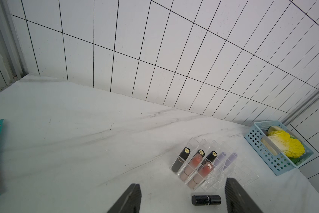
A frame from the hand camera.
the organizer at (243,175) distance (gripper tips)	437 mm
